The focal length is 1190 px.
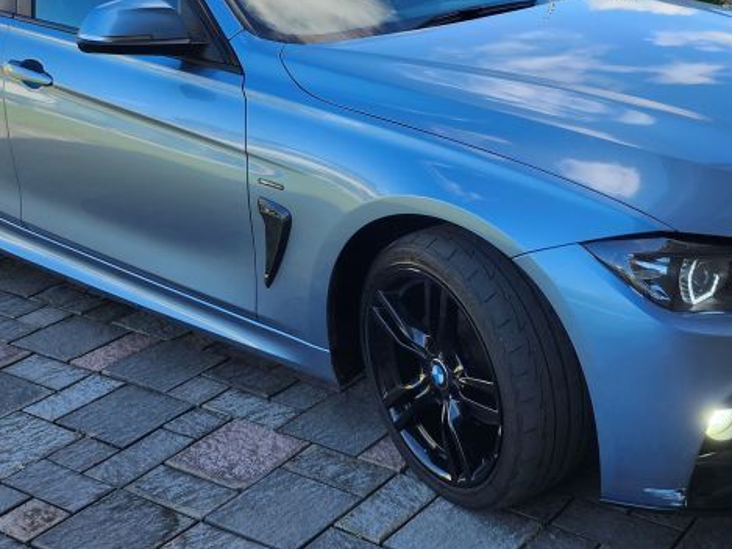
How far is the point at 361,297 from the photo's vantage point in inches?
124

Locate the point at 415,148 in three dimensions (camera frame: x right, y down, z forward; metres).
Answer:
(0.12, -0.30, 2.83)

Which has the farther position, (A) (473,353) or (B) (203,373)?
(B) (203,373)

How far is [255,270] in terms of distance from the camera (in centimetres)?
333

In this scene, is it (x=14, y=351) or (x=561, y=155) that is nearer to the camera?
(x=561, y=155)

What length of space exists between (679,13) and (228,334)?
1712 millimetres

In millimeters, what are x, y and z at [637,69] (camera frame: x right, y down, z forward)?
(711, -537, 3046)

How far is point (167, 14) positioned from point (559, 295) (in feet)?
4.70

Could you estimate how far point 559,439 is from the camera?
108 inches

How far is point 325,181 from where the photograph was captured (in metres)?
3.01

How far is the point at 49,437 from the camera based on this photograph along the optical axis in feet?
11.8

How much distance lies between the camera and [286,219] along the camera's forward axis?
3.16 meters

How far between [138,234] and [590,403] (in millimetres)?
1631

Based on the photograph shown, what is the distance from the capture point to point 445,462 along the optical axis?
309cm

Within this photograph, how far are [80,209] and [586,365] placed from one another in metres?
1.95

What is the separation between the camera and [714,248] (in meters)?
2.49

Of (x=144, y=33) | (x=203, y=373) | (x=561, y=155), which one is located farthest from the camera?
(x=203, y=373)

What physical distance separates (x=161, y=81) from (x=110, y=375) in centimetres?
106

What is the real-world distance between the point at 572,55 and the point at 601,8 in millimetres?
606

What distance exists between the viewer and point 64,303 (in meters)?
4.57

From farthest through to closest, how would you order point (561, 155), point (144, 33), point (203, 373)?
point (203, 373) > point (144, 33) > point (561, 155)

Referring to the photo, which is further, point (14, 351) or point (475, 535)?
point (14, 351)

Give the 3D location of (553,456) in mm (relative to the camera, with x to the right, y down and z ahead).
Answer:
(433, 415, 2766)
